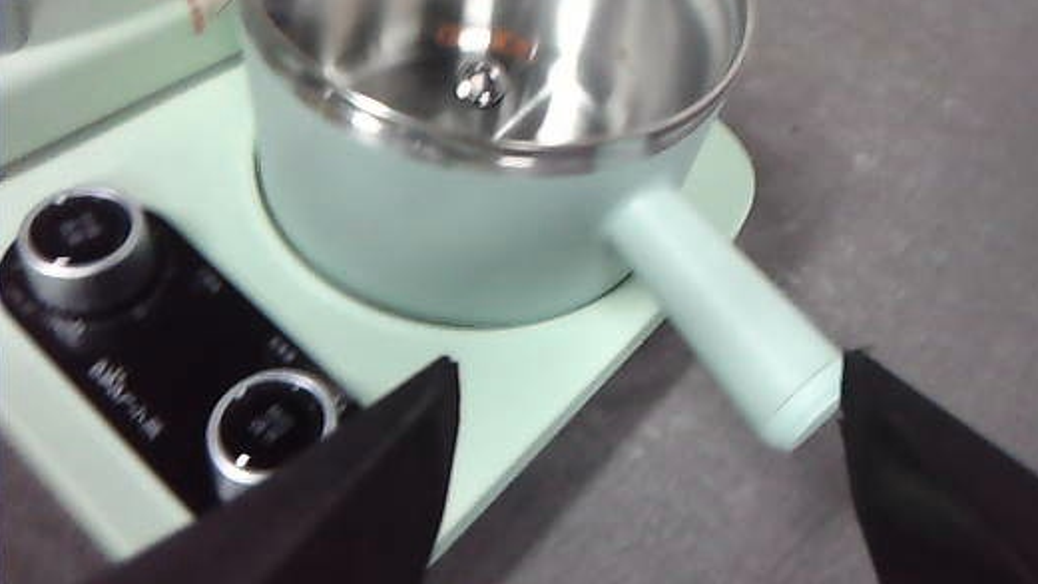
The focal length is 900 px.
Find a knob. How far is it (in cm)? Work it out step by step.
Position in the image: (86, 252)
Endpoints: (66, 190), (106, 309)
Size in the image = sqrt((106 - 66)^2 + (309 - 190)^2) = 126 px
Real size ≈ 3.8 cm
Distance = focal length * real size / size in the image = 900 * 3.8 / 126 = 27.1 cm
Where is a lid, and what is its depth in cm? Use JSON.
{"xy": [415, 26], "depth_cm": 31.2}
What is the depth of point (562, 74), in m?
0.312
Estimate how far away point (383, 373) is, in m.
0.279
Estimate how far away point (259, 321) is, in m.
0.279
